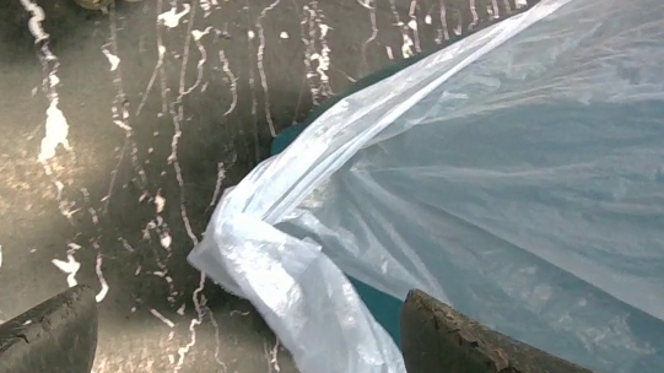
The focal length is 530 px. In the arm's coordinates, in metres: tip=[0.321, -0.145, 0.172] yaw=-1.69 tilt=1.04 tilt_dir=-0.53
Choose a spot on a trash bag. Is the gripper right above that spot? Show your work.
Trash bag: pixel (541, 180)
Where the gripper would land: (79, 275)
Error right in the picture: about 0.059 m
Error up in the picture: about 0.033 m
Picture right, in the arm's axes = (cos(yaw), sin(yaw)) = (cos(-1.69), sin(-1.69)) = (-0.119, -0.993)
Picture up, in the arm's axes = (-sin(yaw), cos(yaw)) = (0.993, -0.119)
Move = error right * picture right + error up * picture up = 0.059 * (-0.119, -0.993) + 0.033 * (0.993, -0.119) = (0.026, -0.063) m
Target = tip + move = (0.321, -0.145) + (0.026, -0.063) = (0.347, -0.208) m
Length of the move = sqrt(0.026^2 + (-0.063)^2) = 0.068 m
Lined up (within 0.02 m)? 0.068 >= 0.02, so no
